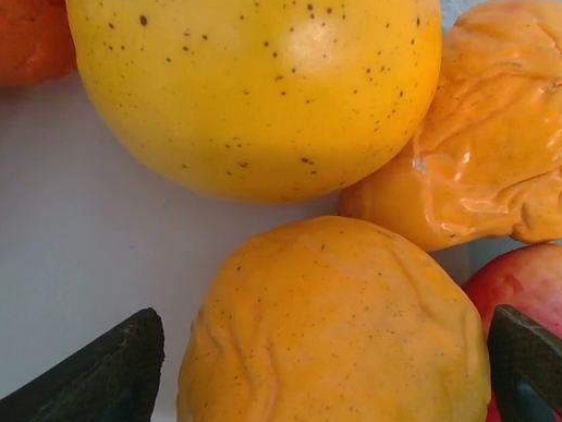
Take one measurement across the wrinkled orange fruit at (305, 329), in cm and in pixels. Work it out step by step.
Physical size ≈ 5.8 cm
Edges: (192, 329), (481, 329)
Size in pixels = 481 − 192 = 289 px
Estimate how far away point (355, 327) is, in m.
0.07
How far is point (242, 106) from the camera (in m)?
0.07
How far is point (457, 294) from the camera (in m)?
0.09
